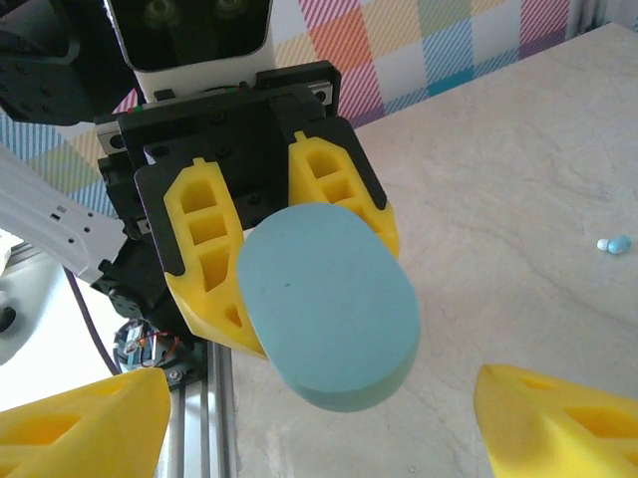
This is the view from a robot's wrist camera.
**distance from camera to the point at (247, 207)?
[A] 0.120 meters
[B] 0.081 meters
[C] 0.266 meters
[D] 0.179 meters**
D

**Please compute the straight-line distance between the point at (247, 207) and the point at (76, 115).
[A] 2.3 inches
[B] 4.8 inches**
B

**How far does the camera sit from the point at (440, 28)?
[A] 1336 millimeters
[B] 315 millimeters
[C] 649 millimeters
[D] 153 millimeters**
C

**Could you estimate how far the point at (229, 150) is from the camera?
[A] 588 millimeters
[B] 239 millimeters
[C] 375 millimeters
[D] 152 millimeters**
D

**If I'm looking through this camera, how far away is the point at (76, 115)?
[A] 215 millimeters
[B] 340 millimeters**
A

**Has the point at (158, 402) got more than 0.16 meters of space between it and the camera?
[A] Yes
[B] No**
B

